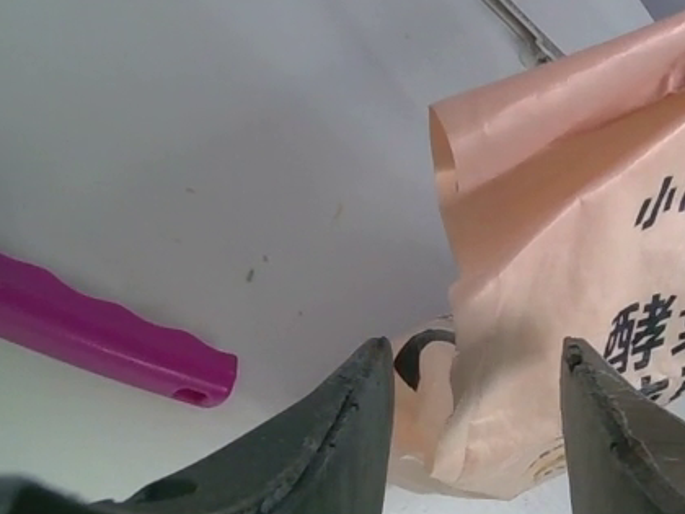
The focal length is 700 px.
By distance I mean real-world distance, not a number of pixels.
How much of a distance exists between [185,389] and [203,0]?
0.709 feet

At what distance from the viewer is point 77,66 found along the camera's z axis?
35.3 cm

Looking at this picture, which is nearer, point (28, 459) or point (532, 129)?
point (532, 129)

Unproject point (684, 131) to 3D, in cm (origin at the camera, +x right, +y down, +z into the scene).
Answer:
(7.3, -2.7, 14.1)

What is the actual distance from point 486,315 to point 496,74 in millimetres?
407

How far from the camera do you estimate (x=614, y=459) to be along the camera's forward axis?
0.266ft

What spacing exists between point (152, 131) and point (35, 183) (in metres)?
0.059

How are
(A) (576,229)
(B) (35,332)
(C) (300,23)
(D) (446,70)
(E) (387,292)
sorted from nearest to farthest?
1. (A) (576,229)
2. (B) (35,332)
3. (E) (387,292)
4. (C) (300,23)
5. (D) (446,70)

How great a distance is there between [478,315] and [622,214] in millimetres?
39

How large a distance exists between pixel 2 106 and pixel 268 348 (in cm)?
15.2

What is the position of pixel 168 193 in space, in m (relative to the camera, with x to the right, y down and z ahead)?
(-0.079, -0.030, 0.352)

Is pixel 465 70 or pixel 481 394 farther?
pixel 465 70

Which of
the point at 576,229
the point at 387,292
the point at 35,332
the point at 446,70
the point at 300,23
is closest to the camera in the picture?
the point at 576,229

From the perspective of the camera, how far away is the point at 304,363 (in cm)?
35.5

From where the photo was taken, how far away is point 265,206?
14.76 inches

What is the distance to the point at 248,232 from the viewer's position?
0.364 m

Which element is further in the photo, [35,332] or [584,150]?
[35,332]

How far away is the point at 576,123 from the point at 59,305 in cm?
20.9

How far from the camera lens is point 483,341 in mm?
147

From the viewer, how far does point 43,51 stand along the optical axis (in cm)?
34.7

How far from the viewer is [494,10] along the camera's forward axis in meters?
0.539

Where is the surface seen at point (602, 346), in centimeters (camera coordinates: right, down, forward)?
(6.3, 2.2, 16.3)

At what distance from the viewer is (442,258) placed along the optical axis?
0.423m
